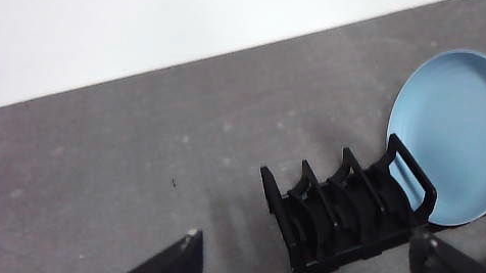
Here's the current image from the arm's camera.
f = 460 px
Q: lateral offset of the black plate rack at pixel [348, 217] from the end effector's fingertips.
49 mm to the right.
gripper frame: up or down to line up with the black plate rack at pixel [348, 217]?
Down.
